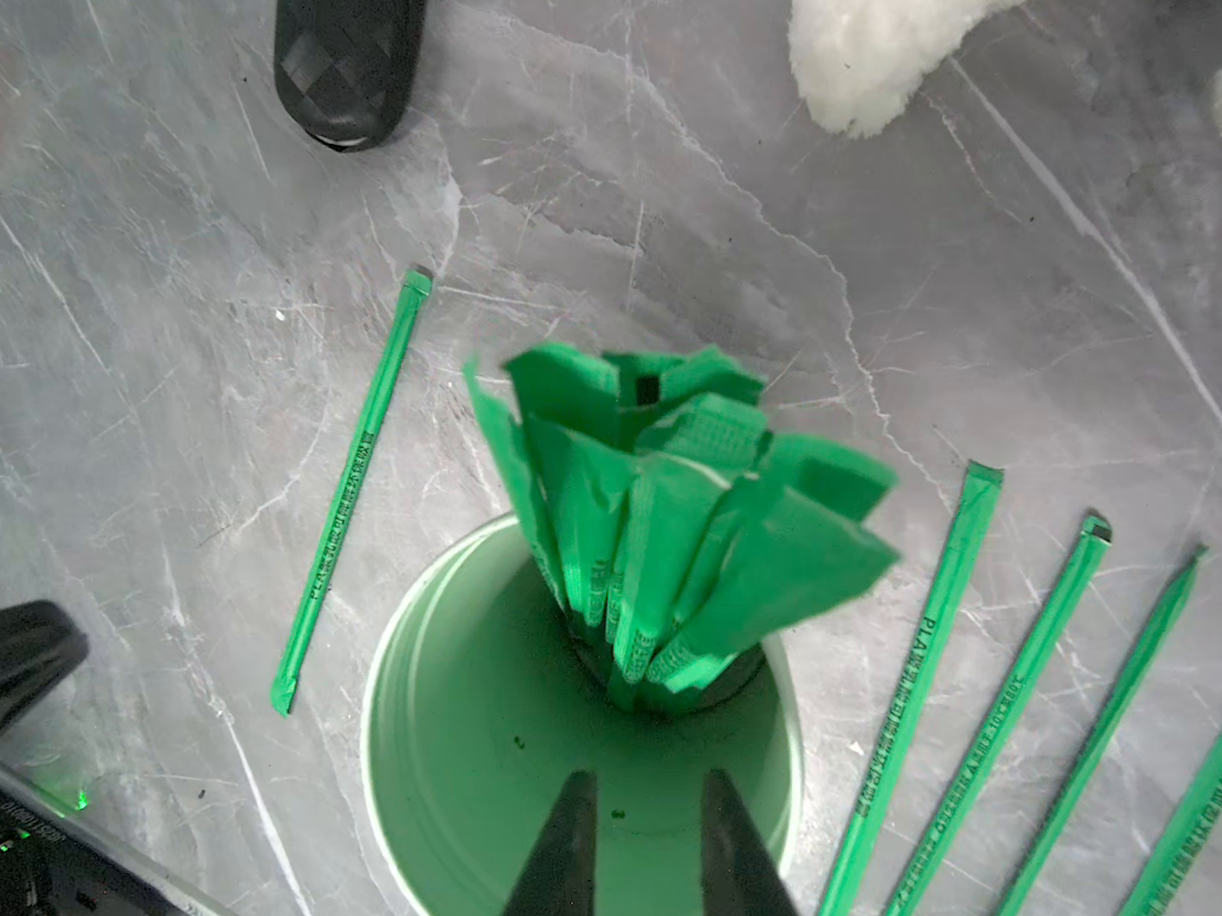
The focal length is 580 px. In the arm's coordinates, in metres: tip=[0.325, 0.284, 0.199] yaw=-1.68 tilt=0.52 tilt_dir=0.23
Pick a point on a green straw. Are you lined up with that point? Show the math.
Green straw: pixel (417, 286)
Spot straight below the gripper: (705, 598)
Gap right in the picture ≈ -0.146 m
Gap up in the picture ≈ 0.142 m
Picture right, in the arm's axes = (cos(yaw), sin(yaw)) = (cos(-1.68), sin(-1.68)) = (-0.109, -0.994)
Picture up, in the arm's axes = (-sin(yaw), cos(yaw)) = (0.994, -0.109)
Move = gap right * picture right + gap up * picture up = -0.146 * (-0.109, -0.994) + 0.142 * (0.994, -0.109) = (0.157, 0.130) m
New position = tip + move = (0.325, 0.284) + (0.157, 0.130) = (0.482, 0.414) m
Length of the move = sqrt(0.157^2 + 0.130^2) = 0.204 m
Lined up (within 0.02 m)? 0.204 >= 0.02, so no
